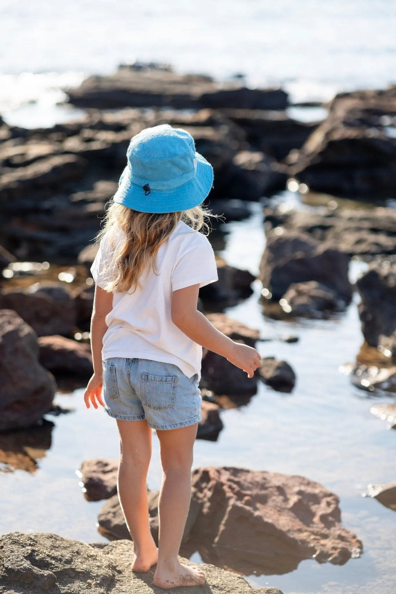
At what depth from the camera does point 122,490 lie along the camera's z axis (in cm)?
495

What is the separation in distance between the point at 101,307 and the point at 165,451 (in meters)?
0.54

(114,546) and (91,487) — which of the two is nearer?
(114,546)

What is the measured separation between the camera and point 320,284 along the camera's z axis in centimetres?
1373

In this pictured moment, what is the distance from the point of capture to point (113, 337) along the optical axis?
4793mm

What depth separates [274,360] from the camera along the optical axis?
32.9 feet

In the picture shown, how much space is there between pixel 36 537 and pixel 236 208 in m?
15.8

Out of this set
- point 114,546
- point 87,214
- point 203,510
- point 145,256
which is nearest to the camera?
point 145,256

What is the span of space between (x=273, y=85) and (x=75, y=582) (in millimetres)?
51591

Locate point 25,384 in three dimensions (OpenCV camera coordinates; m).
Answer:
(-0.99, 0.50, 8.46)

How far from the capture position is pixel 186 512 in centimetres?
482

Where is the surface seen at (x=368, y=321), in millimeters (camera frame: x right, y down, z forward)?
(1342, 192, 11555)

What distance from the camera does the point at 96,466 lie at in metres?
7.22

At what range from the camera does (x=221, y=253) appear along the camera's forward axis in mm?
16641

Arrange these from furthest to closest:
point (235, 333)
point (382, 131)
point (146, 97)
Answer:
point (146, 97), point (382, 131), point (235, 333)

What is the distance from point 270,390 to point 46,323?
2.33 meters

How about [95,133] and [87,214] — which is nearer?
[87,214]

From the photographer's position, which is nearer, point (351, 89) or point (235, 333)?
point (235, 333)

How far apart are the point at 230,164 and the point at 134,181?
1832 centimetres

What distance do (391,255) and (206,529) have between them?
10276 mm

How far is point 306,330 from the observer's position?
1201 cm

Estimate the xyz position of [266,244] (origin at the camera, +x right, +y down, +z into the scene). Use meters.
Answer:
(0.71, -0.55, 15.31)

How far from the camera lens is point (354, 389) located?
9.62 meters
